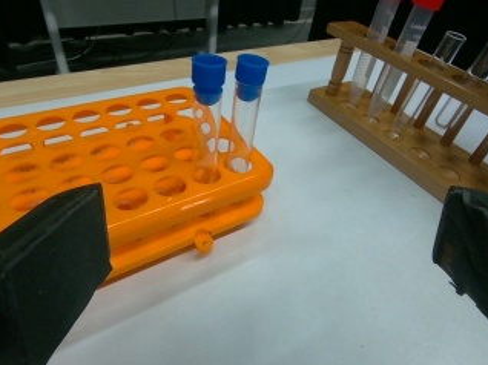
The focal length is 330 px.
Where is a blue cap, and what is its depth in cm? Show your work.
Location: (209, 65)
Endpoints: (209, 54), (209, 105)
Span in pixels = 105 - 54 = 51 px
True span ~ 2.3 cm
Depth = focal length * true span / span in pixels = 330 * 2.3 / 51 = 14.9 cm
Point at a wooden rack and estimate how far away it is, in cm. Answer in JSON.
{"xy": [441, 166], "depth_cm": 28.8}
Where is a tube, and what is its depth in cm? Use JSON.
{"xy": [252, 63], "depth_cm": 16.1}
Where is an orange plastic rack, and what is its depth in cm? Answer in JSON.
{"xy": [118, 141], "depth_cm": 21.1}
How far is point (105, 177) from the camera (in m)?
0.189
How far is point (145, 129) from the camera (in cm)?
22.5
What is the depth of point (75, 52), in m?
1.771
